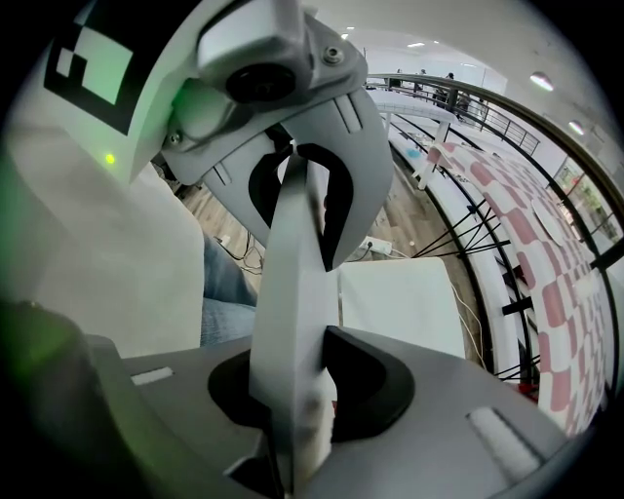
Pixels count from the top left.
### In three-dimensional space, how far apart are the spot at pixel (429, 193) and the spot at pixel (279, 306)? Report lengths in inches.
Roughly 63.2 in in a straight line.

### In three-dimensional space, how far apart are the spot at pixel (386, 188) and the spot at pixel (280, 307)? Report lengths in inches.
Roughly 2.9 in in a straight line.

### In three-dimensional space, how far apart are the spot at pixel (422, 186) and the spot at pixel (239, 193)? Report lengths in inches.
Roughly 64.1 in in a straight line.

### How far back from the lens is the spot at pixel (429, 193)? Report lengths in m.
That's 1.088 m.

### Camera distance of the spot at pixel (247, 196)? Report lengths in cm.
About 7.4 cm.

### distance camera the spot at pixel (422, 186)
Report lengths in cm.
Depth: 113.0 cm.

